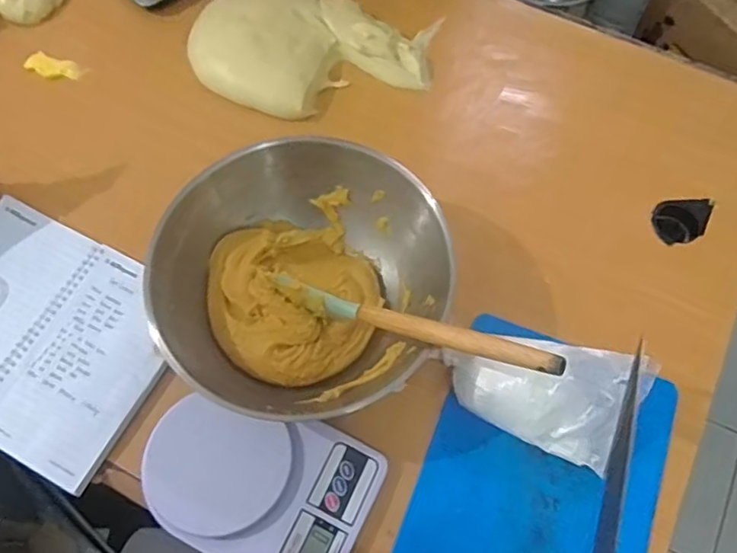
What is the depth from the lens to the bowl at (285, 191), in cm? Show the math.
Edge pixels: (144, 275), (456, 275)
True size across the line of sight ≈ 29.3 cm
Apparent size = 456 - 144 = 312 px
Focal length ≈ 600 px
Distance from the camera = focal length * true size / apparent size = 600 * 29.3 / 312 = 56.3 cm
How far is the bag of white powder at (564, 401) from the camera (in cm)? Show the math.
Edge pixels: (442, 350), (615, 431)
True size across the line of sight ≈ 17.1 cm
Apparent size = sqrt((615 - 442)^2 + (431 - 350)^2) = 191 px
Distance from the camera = focal length * true size / apparent size = 600 * 17.1 / 191 = 53.7 cm
